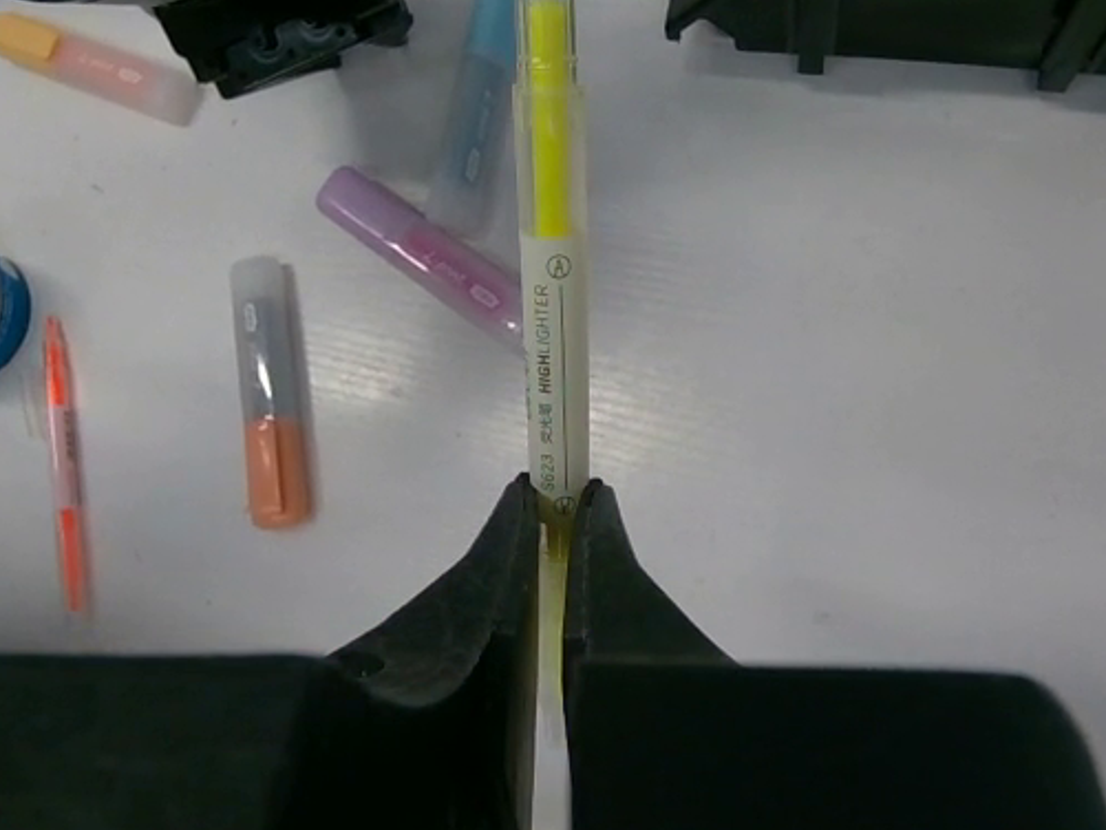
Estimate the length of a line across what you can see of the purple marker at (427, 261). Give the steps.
Physical span ≈ 2.4 cm
Opposite edges: (415, 280), (447, 233)
Span in pixels = √((447 - 415)² + (280 - 233)²) = 57 px
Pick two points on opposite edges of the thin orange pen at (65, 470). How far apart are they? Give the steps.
Physical span ≈ 13.7 cm
Opposite edges: (55, 318), (76, 613)
Span in pixels = √((76 - 55)² + (613 - 318)²) = 296 px
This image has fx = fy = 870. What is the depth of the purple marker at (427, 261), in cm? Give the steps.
Distance = focal length × physical span / span in pixels = 870 × 2.4 / 57 = 36.6 cm
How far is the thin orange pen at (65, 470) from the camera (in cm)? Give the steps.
Distance = focal length × physical span / span in pixels = 870 × 13.7 / 296 = 40.3 cm
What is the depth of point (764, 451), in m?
0.330
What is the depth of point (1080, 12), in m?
0.273
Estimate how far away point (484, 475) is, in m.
0.352
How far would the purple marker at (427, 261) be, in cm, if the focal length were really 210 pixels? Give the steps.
Distance = focal length × physical span / span in pixels = 210 × 2.4 / 57 = 8.8 cm
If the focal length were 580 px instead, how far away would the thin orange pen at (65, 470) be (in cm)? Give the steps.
Distance = focal length × physical span / span in pixels = 580 × 13.7 / 296 = 26.8 cm
